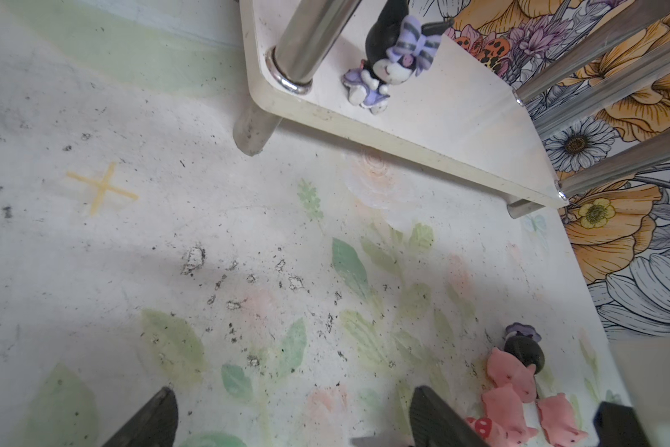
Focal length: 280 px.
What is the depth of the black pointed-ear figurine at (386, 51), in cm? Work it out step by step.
Physical size ≈ 3.8 cm
Endpoints: (365, 39), (421, 72)
Apparent size = √((421 - 365)² + (72 - 39)²) = 65 px
Distance = focal length × physical size / apparent size = 280 × 3.8 / 65 = 16.4 cm
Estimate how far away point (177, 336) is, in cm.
15.0
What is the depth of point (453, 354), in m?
0.266
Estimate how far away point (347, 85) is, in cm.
18.8
